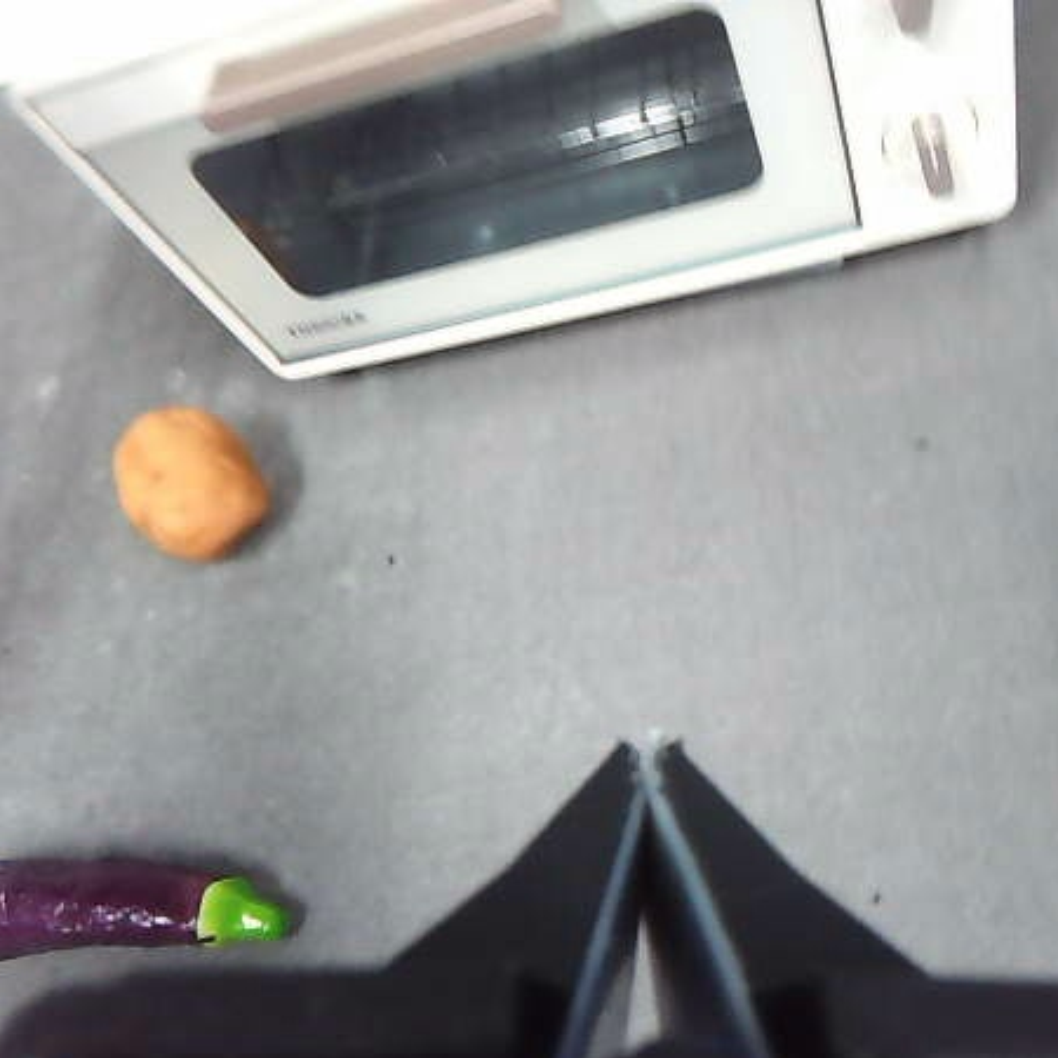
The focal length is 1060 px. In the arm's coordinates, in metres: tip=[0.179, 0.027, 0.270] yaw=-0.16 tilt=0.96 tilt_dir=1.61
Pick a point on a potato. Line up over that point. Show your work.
Potato: pixel (191, 487)
Going straight down, the gripper lands at: (866, 1049)
Gap right in the picture ≈ -0.275 m
Gap up in the picture ≈ 0.235 m
Picture right, in the arm's axes = (cos(yaw), sin(yaw)) = (cos(-0.16), sin(-0.16)) = (0.987, -0.159)
Picture up, in the arm's axes = (-sin(yaw), cos(yaw)) = (0.159, 0.987)
Move = gap right × picture right + gap up × picture up = -0.275 × (0.987, -0.159) + 0.235 × (0.159, 0.987) = (-0.234, 0.276) m
New position = tip + move = (0.179, 0.027) + (-0.234, 0.276) = (-0.055, 0.303) m
Length of the move = √((-0.234)² + 0.276²) = 0.362 m
Already lined up (within 0.02 m)? 0.362 ≥ 0.02, so no
